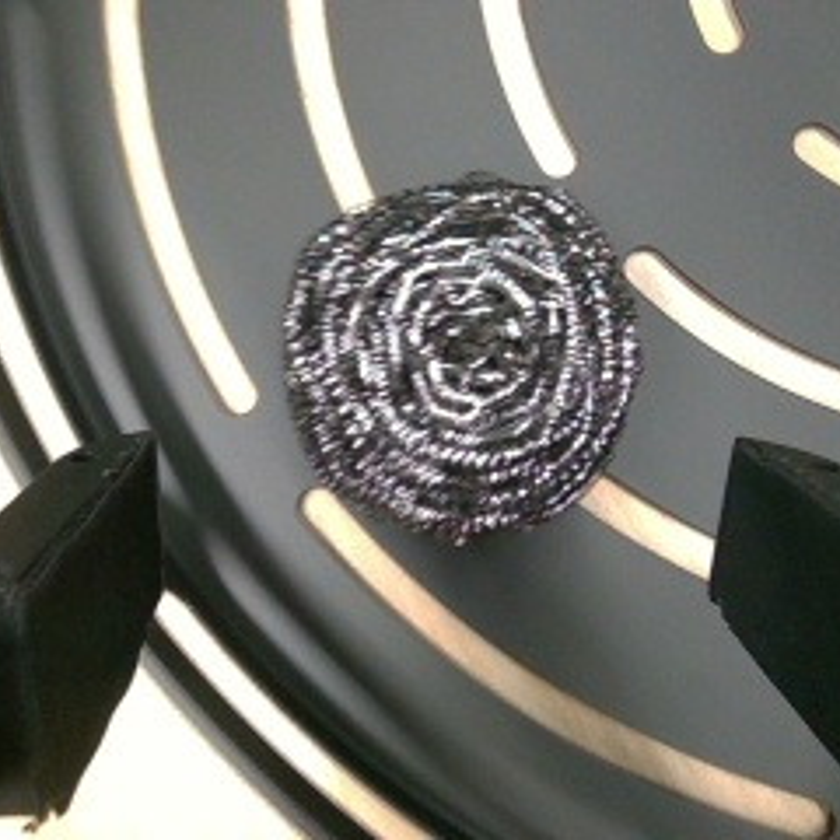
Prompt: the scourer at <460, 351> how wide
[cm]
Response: about 5.7 cm

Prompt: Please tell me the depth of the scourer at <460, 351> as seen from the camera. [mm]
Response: about 116 mm

